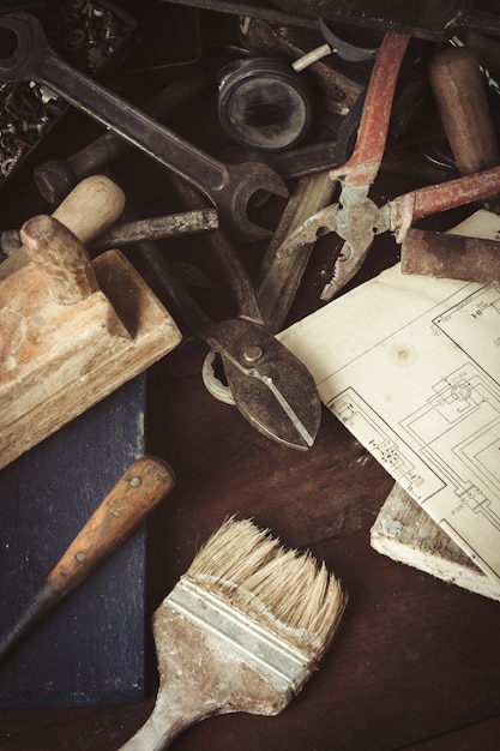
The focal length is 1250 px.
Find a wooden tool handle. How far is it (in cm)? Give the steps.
Pixel: (113, 521)
Edge pixels: (54, 588), (164, 462)
Size in the image = √((164 - 54)² + (588 - 462)²) = 167 px
True size ≈ 10.1 cm
Distance = focal length · true size / size in the image = 1250 · 10.1 / 167 = 75.6 cm
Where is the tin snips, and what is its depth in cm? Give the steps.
Pixel: (247, 346)
Edge pixels: (170, 175), (307, 446)
Size in the image = √((307 - 170)² + (446 - 175)²) = 304 px
True size ≈ 19.0 cm
Distance = focal length · true size / size in the image = 1250 · 19.0 / 304 = 78.1 cm
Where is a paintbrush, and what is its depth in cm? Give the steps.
Pixel: (239, 631)
Edge pixels: (140, 749), (306, 552)
Size in the image = √((306 - 140)² + (749 - 552)²) = 258 px
True size ≈ 15.3 cm
Distance = focal length · true size / size in the image = 1250 · 15.3 / 258 = 74.1 cm
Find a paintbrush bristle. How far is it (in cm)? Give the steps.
Pixel: (271, 586)
Edge pixels: (205, 544), (337, 628)
Size in the image = √((337 - 205)² + (628 - 544)²) = 156 px
True size ≈ 9.5 cm
Distance = focal length · true size / size in the image = 1250 · 9.5 / 156 = 76.1 cm
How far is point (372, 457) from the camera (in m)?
0.81
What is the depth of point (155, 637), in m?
0.75
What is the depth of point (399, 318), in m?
0.83
